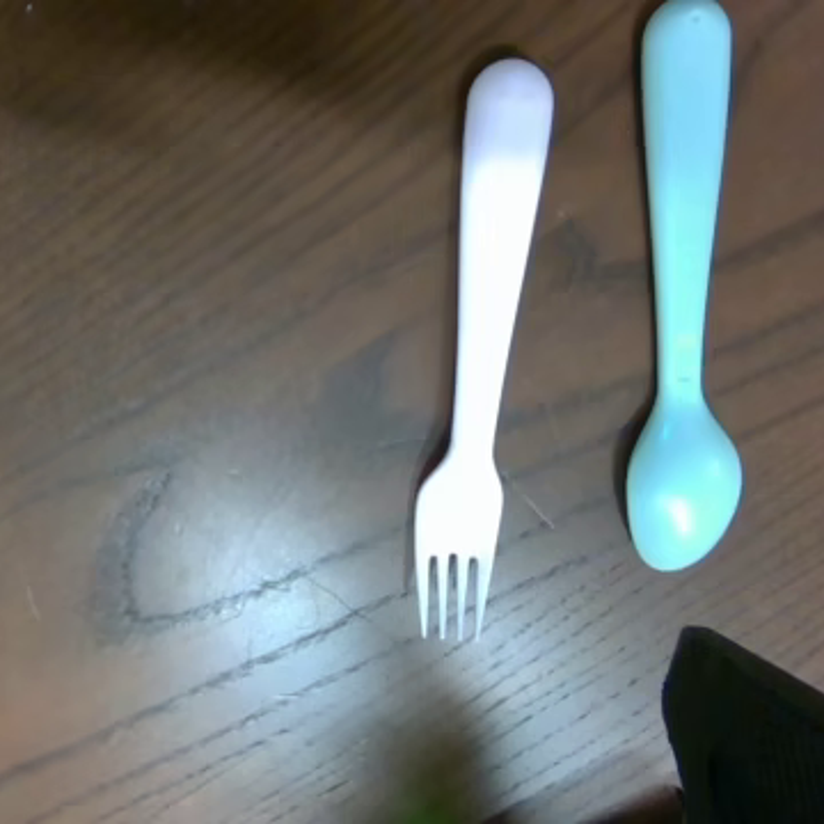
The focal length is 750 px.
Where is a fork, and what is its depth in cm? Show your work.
Pixel: (477, 344)
Edge pixels: (443, 637), (514, 57)
Apparent size = √((514 − 443)² + (637 − 57)²) = 584 px
Actual size ≈ 16.8 cm
Depth = focal length × actual size ÷ apparent size = 750 × 16.8 ÷ 584 = 21.6 cm
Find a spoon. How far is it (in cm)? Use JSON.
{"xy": [683, 300], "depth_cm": 20.3}
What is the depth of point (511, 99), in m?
0.19
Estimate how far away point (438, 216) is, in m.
0.20
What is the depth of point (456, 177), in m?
0.20
